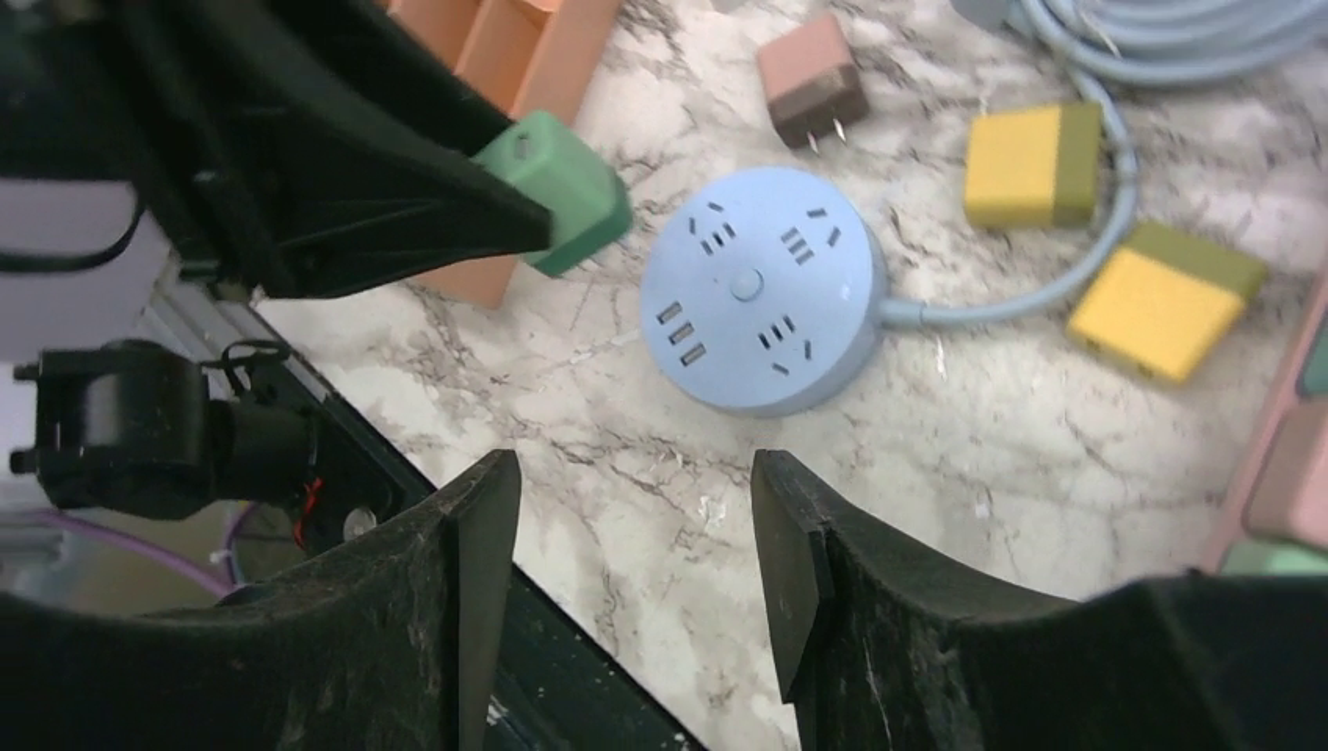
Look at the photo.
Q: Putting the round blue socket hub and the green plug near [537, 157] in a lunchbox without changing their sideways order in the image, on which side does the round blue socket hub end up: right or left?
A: right
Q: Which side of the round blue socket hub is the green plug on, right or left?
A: left
